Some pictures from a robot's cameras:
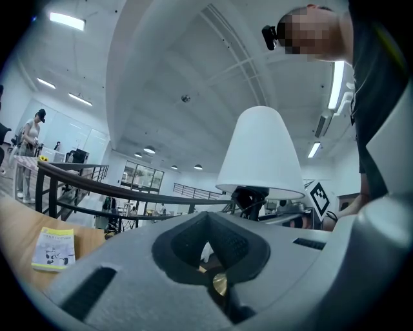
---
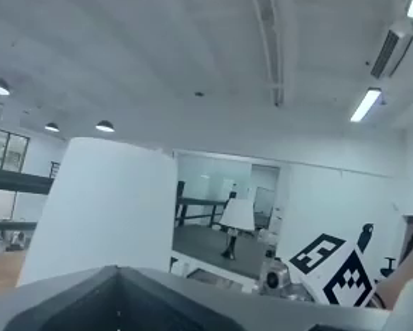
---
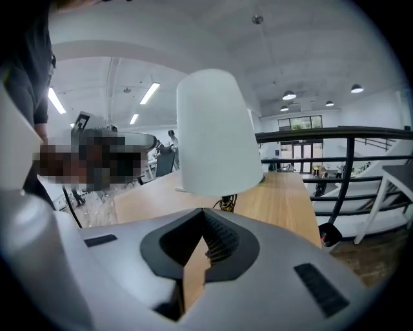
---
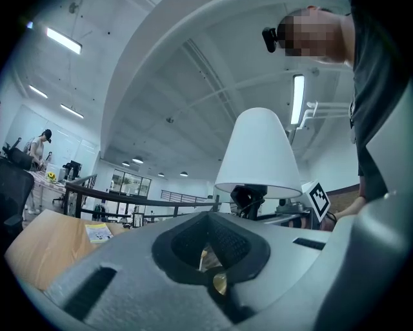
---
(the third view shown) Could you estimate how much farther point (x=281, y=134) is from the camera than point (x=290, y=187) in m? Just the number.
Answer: 0.23
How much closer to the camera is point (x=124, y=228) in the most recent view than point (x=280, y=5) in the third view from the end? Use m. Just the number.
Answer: 1.76
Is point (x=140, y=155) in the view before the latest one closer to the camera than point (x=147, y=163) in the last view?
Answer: Yes
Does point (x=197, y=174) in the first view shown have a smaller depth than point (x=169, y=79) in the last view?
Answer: No
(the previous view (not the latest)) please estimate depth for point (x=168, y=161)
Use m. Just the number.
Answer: 1.49
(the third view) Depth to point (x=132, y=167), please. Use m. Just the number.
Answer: 0.18
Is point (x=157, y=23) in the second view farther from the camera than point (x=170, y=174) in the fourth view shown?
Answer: No
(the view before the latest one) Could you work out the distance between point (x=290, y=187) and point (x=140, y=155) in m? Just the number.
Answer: 0.62
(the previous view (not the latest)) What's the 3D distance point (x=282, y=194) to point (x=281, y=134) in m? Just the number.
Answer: 0.51
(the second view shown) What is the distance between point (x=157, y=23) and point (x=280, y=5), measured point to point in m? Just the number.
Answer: 1.85
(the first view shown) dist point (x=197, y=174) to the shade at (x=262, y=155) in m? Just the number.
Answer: 6.81
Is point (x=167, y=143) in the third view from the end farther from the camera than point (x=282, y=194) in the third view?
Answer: Yes
